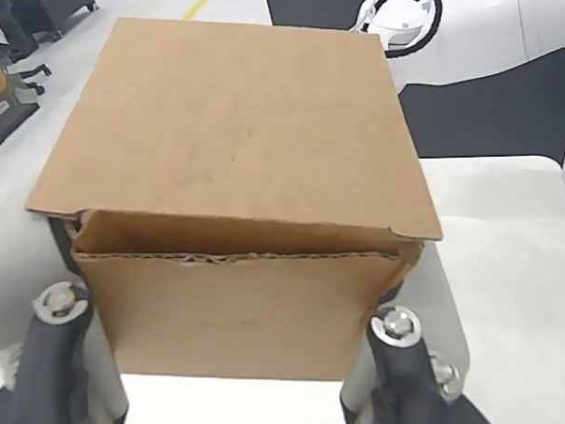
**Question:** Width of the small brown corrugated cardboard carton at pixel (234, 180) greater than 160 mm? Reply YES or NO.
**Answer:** NO.

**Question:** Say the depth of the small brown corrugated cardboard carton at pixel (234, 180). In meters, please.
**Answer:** 0.096 m.

